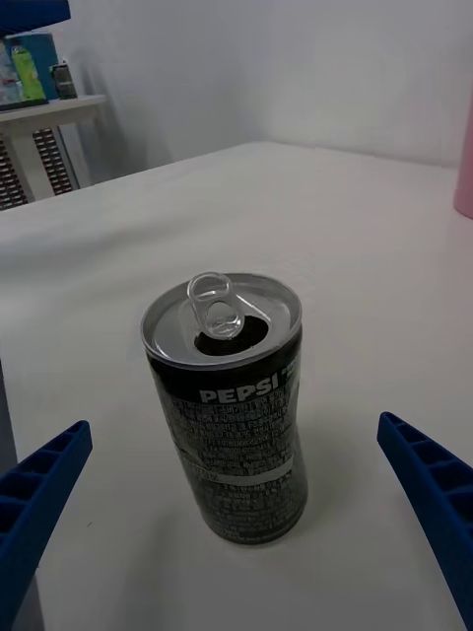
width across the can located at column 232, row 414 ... 4.5 cm
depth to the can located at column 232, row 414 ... 11.2 cm
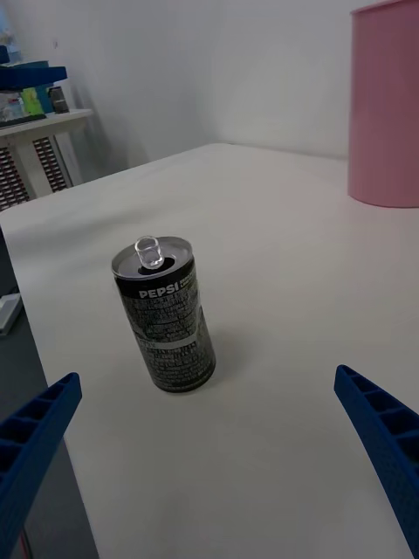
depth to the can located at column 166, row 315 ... 20.8 cm
